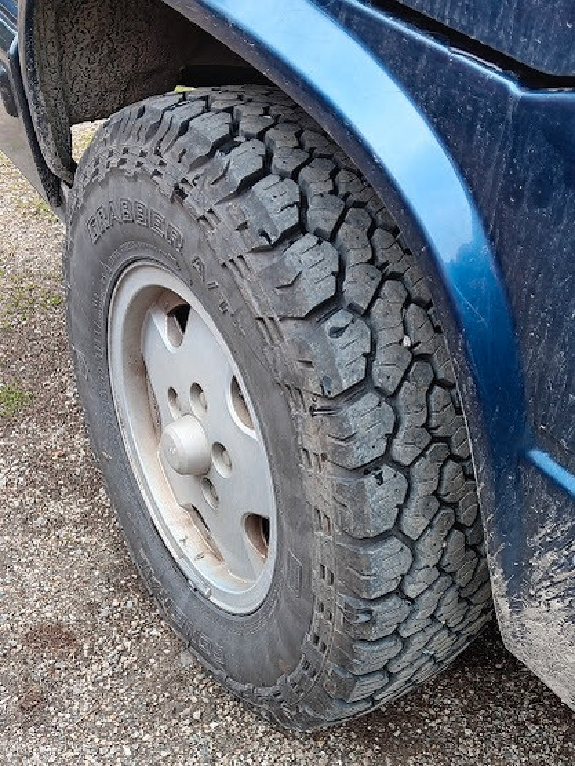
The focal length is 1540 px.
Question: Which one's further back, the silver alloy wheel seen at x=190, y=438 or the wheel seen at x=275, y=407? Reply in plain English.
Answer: Between the silver alloy wheel seen at x=190, y=438 and the wheel seen at x=275, y=407, the object deeper in the scene is the silver alloy wheel.

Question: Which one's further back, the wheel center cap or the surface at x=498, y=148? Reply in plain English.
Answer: Between the wheel center cap and the surface at x=498, y=148, the object deeper in the scene is the wheel center cap.

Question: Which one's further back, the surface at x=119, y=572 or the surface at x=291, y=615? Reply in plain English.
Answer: Between the surface at x=119, y=572 and the surface at x=291, y=615, the object deeper in the scene is the surface at x=119, y=572.

